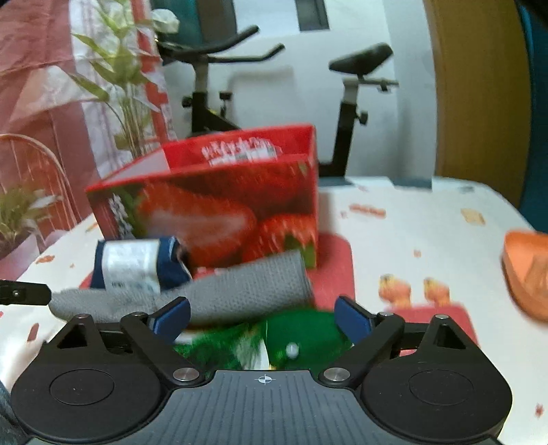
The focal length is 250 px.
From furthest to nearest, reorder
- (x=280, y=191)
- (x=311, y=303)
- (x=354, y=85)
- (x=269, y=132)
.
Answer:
1. (x=354, y=85)
2. (x=269, y=132)
3. (x=280, y=191)
4. (x=311, y=303)

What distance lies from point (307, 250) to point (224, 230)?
9.2cm

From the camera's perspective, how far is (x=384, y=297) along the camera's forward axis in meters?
0.227

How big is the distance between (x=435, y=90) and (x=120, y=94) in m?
0.903

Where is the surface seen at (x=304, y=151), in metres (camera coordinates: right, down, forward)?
(0.074, -0.152, 0.421)

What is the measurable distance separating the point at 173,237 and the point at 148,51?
82.6 cm

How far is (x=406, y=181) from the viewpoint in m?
0.461

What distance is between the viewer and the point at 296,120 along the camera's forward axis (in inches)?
43.68

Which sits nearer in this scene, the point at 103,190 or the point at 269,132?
the point at 103,190

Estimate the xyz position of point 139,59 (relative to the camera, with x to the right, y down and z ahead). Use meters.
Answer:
(-0.416, -0.611, 0.636)

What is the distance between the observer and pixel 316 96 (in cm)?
102.4

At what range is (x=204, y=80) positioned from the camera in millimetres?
859

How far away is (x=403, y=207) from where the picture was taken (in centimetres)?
36.9

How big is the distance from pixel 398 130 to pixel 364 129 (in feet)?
0.539

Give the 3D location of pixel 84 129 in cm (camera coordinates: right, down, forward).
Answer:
(-47.6, -29.6, 52.0)

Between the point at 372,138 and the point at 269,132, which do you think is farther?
the point at 372,138

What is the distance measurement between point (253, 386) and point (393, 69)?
1280 mm

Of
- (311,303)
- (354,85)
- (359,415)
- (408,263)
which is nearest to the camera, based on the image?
(359,415)

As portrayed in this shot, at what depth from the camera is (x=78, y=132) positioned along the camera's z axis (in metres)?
0.501

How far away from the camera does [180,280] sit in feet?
0.887

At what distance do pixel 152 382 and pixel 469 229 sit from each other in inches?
16.15

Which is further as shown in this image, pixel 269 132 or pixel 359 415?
pixel 269 132

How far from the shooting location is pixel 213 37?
1089 millimetres
